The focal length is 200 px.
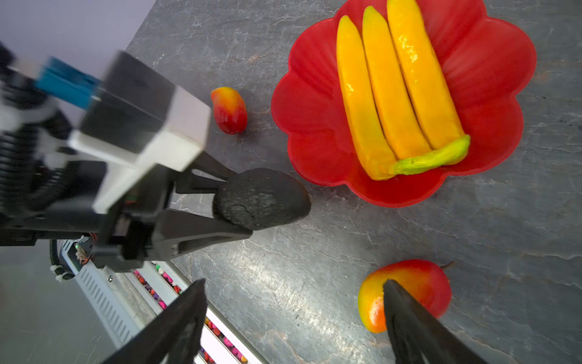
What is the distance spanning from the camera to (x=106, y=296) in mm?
336

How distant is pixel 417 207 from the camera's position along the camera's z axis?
0.224m

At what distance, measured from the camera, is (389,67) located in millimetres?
235

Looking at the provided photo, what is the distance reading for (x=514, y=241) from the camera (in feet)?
0.627

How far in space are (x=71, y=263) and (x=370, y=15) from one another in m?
0.626

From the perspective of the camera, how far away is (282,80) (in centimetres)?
26.9

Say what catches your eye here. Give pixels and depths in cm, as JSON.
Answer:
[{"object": "dark bumpy avocado", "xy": [261, 199], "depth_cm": 16.9}, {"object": "red-yellow mango", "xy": [419, 284], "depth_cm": 17.2}, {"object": "red scalloped fruit bowl", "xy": [497, 79], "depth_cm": 19.7}]

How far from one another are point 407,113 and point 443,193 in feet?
0.295

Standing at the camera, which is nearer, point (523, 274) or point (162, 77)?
point (162, 77)

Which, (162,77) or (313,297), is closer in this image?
(162,77)

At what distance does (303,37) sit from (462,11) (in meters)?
0.175

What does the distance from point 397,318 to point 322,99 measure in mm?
258

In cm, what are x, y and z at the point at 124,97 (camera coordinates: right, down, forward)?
(-6.9, -3.0, 8.3)

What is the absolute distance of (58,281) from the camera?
1.254 feet

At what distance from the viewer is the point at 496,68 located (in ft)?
0.659

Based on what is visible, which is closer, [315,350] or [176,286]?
[315,350]

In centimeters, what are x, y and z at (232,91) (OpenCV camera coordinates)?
(-9.5, -12.1, 31.4)

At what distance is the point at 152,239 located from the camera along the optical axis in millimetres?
137
